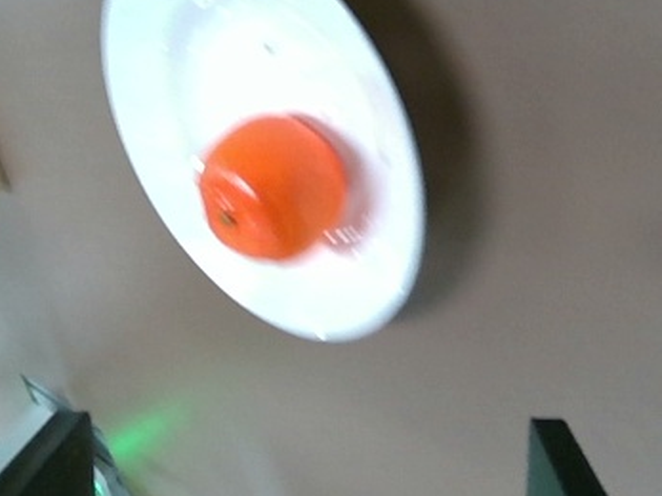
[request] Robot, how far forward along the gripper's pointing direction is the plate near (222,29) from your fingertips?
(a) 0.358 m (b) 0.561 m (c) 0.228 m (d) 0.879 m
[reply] (c) 0.228 m
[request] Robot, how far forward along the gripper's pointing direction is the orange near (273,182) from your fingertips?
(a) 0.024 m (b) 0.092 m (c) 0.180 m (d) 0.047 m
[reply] (c) 0.180 m
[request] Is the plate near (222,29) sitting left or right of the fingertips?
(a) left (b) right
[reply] (a) left
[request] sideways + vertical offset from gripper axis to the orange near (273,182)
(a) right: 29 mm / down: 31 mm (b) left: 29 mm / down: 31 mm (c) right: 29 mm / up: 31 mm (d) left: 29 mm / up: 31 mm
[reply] (d) left: 29 mm / up: 31 mm
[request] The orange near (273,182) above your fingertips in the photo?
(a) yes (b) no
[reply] (a) yes
